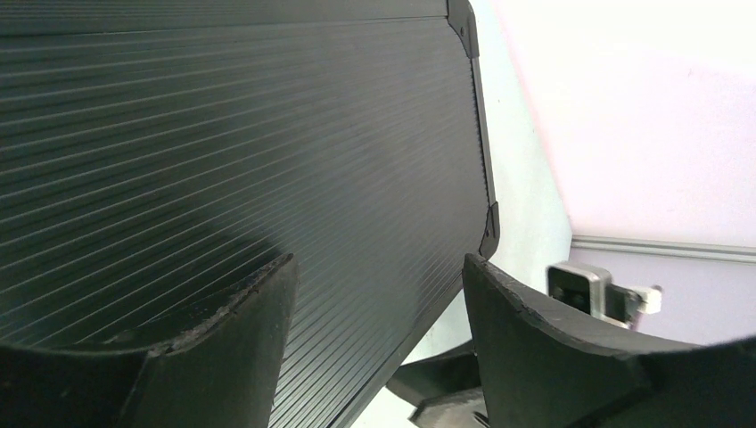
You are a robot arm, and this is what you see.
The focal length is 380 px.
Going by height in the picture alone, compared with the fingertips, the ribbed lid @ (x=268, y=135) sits higher.
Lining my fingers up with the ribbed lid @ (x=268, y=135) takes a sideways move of 38 mm to the left.
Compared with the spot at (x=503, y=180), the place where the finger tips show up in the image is lower.
